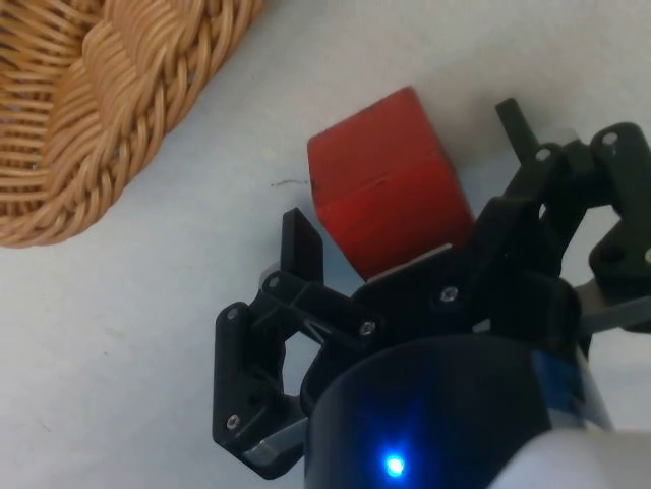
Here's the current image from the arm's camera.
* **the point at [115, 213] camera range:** 28 cm
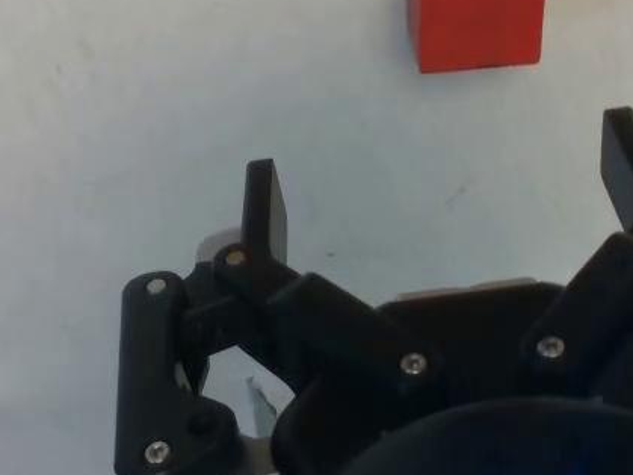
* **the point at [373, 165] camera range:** 46 cm
